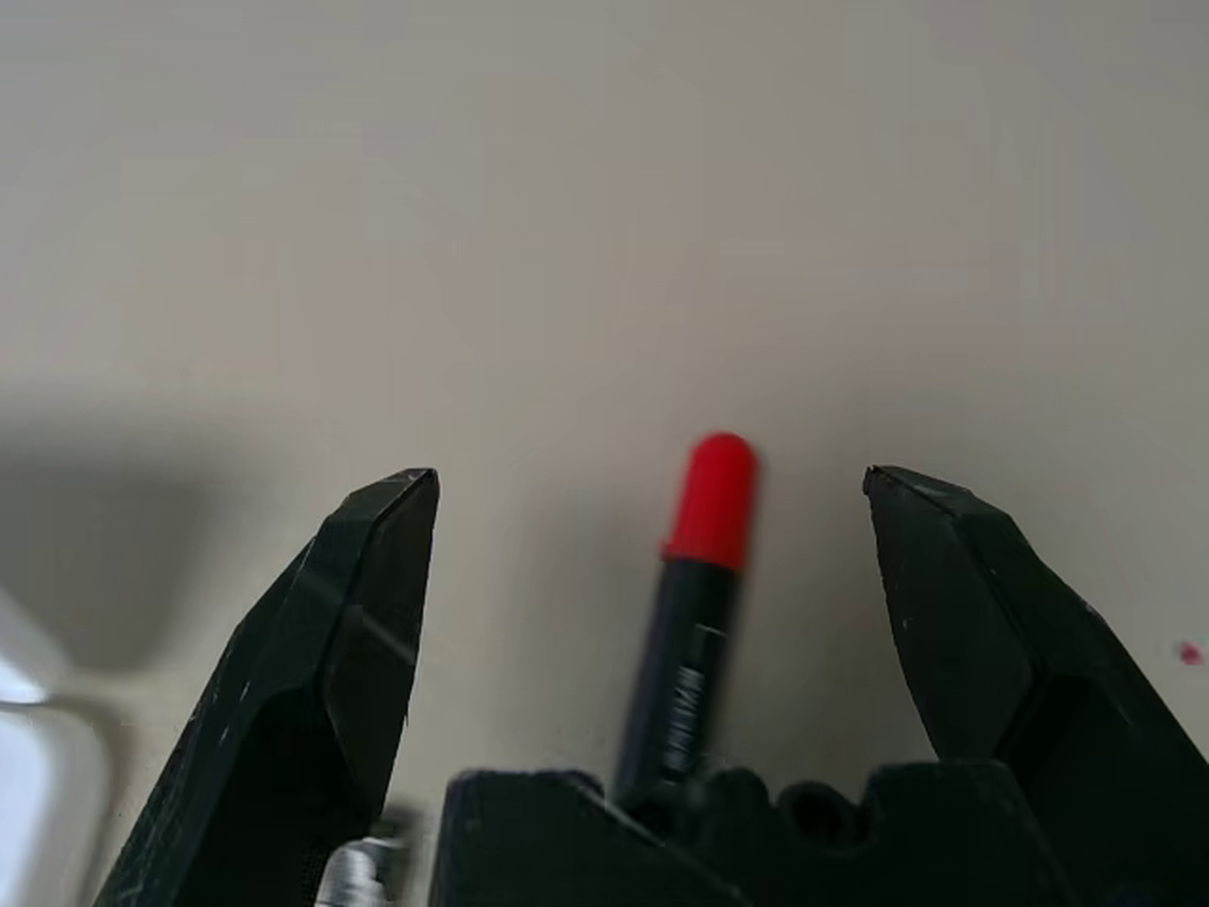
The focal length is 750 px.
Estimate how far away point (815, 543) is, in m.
0.18
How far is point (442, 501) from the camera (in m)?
0.19
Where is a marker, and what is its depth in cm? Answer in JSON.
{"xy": [707, 547], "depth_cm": 17.9}
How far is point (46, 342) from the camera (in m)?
0.21
